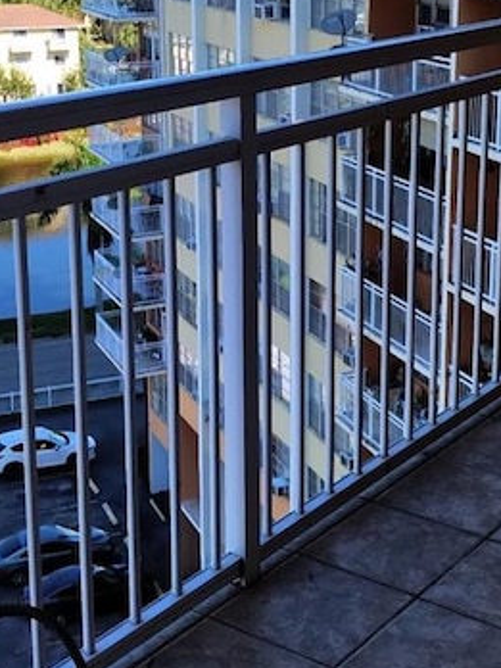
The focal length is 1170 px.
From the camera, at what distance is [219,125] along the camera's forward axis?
2199mm

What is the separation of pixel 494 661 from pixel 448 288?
1.23m

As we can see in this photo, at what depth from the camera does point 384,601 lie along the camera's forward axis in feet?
7.84

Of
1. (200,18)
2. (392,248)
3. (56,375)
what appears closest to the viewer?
(392,248)

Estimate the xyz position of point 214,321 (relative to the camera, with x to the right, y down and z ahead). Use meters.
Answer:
(-0.07, -0.03, 2.34)

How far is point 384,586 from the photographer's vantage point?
2442 millimetres

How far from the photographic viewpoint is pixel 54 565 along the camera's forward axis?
1171cm

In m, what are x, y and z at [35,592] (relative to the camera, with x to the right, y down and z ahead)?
(-0.35, 0.42, 1.99)

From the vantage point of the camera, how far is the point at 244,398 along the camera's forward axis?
7.77 feet

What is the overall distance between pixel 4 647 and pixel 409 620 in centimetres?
518

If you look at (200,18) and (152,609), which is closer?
(152,609)

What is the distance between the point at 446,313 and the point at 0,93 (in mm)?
15040

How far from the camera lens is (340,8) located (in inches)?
699

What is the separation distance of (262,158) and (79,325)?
579 mm

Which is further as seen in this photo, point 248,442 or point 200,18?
point 200,18

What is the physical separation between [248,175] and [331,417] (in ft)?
2.34

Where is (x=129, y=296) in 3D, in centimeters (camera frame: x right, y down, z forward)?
(-22, -7, 210)

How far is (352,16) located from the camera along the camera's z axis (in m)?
17.1

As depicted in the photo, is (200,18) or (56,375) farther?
(200,18)

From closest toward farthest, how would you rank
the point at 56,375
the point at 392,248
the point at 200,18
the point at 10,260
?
the point at 10,260, the point at 392,248, the point at 56,375, the point at 200,18

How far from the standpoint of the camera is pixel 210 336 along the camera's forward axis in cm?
234

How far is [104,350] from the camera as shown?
4984 mm

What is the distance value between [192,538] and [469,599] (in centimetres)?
705
